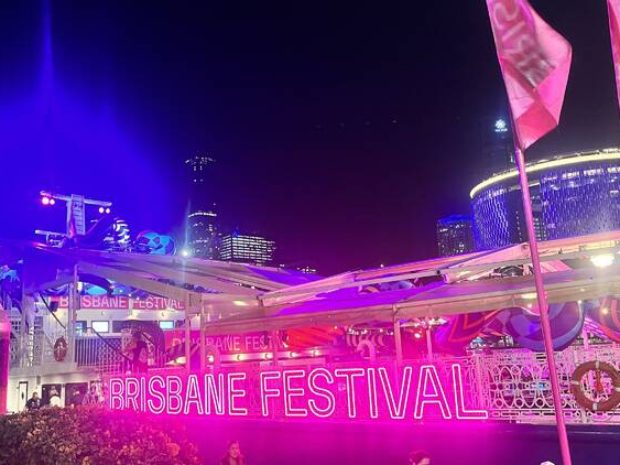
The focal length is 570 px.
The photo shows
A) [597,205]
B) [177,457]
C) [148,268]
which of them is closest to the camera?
[177,457]

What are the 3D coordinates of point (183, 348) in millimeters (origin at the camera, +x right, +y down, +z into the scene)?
(-4420, 4060, 20081)

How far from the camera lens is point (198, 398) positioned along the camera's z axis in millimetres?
13045

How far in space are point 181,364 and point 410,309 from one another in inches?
455

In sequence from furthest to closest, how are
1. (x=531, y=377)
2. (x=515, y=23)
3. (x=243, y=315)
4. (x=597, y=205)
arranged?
(x=597, y=205) → (x=243, y=315) → (x=531, y=377) → (x=515, y=23)

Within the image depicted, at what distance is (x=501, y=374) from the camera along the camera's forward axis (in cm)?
945

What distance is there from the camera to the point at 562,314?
35.3 ft

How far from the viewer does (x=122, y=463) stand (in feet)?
25.2

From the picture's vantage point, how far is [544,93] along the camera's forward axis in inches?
192

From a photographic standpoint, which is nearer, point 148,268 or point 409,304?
point 409,304

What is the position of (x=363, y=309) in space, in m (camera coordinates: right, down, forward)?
(1.02, 1.45, 10.84)

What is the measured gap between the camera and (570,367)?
8918 mm

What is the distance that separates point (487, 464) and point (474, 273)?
13.5 feet

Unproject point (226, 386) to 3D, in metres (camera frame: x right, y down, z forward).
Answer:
(-1.83, 3.36, 12.55)

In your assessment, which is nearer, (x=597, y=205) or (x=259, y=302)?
(x=259, y=302)

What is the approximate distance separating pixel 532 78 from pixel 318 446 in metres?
8.31

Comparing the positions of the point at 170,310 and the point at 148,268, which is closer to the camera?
the point at 148,268

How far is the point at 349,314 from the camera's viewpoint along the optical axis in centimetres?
1090

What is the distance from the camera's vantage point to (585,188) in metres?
55.2

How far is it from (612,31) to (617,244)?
662 centimetres

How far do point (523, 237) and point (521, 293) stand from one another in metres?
57.2

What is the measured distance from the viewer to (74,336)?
1888 cm

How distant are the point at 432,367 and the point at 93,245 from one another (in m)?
22.2
